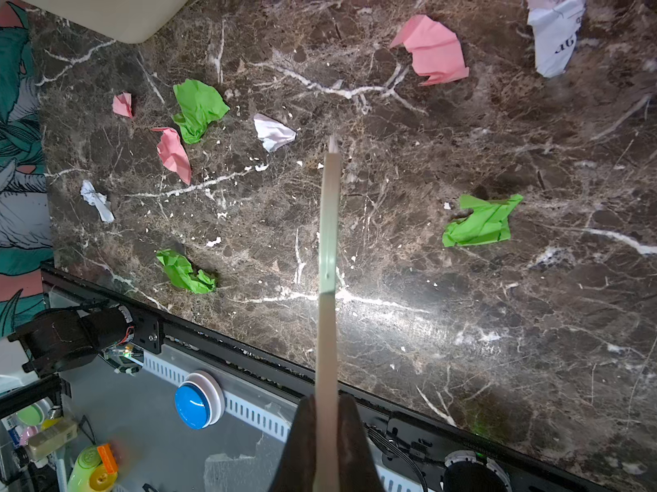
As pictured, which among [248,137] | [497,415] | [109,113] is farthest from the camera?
[109,113]

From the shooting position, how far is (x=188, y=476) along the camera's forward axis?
0.518m

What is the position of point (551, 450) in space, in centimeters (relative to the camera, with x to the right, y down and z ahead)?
(22.6, 19.4, 27.7)

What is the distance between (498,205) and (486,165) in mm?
41

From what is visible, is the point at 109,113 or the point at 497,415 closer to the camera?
the point at 497,415

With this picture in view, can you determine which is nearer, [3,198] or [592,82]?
[592,82]

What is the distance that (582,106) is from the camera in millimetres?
239

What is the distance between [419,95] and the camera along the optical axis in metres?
0.286

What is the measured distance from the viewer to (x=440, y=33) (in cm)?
26.7

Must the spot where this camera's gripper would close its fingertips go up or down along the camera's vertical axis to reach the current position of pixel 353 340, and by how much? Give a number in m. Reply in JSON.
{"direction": "down", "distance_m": 0.059}

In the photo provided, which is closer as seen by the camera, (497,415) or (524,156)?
(524,156)

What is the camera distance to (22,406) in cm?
63.0

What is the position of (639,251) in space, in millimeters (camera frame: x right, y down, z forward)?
(259, 5, 235)

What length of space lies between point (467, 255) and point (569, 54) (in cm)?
17.2

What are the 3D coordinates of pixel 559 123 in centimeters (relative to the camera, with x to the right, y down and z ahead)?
(19.8, -9.9, 24.6)

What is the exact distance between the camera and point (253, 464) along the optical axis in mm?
442

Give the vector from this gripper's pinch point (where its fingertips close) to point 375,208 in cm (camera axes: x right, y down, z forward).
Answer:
(5.6, -9.2, 22.4)

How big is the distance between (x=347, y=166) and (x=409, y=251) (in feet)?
0.378

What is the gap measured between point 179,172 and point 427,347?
398 millimetres

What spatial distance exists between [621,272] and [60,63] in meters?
0.852

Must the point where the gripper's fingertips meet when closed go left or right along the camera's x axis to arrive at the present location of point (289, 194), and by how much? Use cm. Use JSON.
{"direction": "left", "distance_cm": 4.8}

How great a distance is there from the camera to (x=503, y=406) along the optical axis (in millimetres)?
289

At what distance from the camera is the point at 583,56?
0.772 feet

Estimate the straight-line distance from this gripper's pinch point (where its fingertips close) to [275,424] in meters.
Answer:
0.386

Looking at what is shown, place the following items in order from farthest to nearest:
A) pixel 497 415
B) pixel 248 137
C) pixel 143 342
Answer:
pixel 143 342
pixel 248 137
pixel 497 415

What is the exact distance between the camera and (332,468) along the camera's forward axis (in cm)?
7.0

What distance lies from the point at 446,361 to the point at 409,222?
15.0cm
